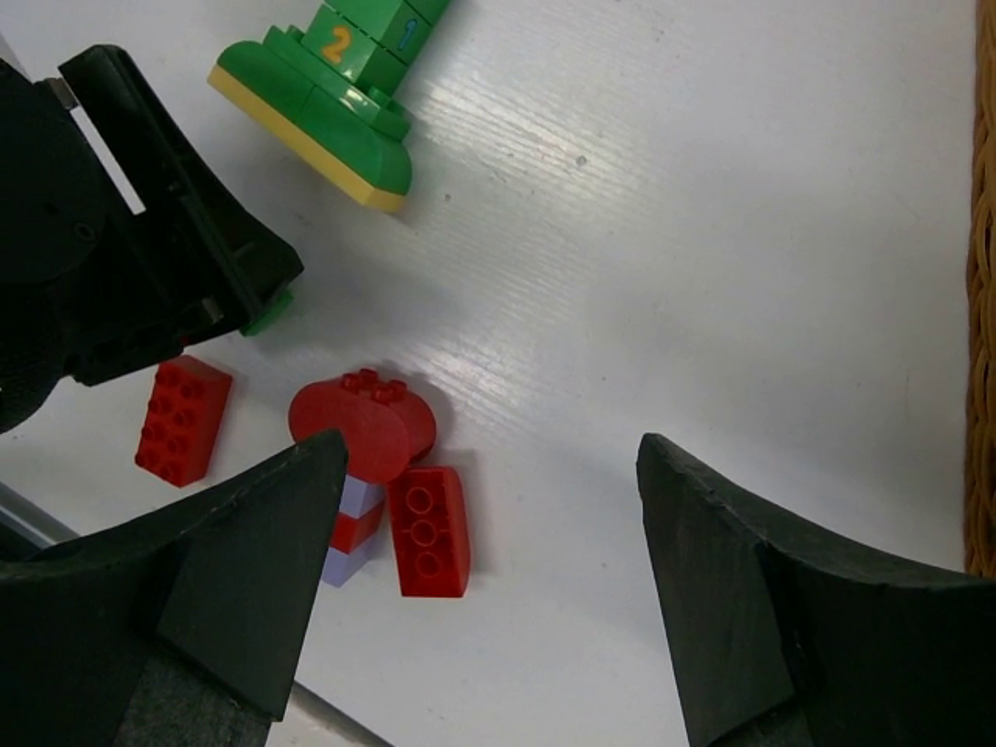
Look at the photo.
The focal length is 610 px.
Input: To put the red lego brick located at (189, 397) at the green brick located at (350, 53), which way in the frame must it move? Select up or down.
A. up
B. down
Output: A. up
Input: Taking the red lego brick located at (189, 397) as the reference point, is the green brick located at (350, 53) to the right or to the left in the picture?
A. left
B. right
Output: B. right
